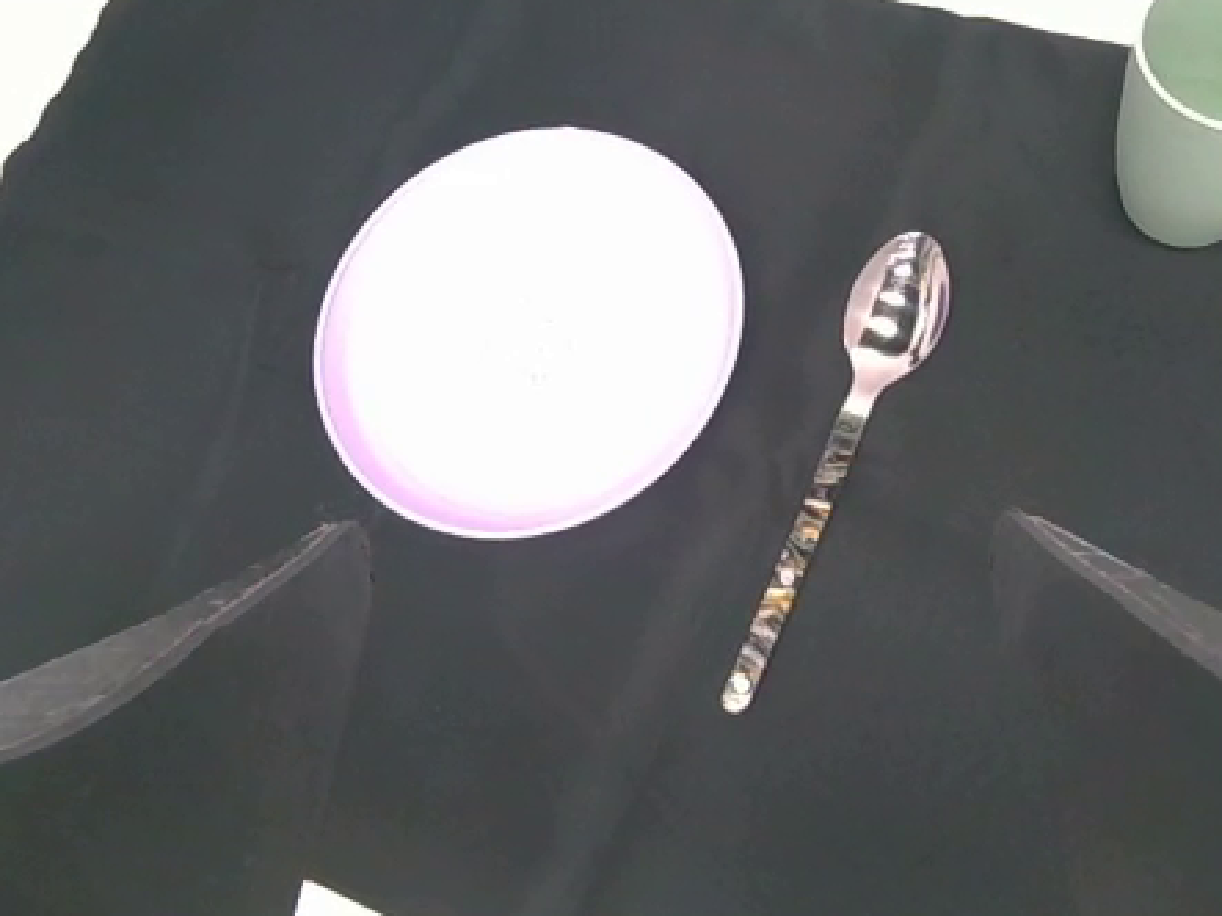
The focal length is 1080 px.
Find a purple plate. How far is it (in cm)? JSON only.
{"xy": [533, 315], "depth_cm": 50.0}
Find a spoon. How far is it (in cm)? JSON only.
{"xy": [895, 315], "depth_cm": 44.8}
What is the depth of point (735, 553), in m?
0.446
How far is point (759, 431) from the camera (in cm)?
46.2
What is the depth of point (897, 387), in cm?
45.7
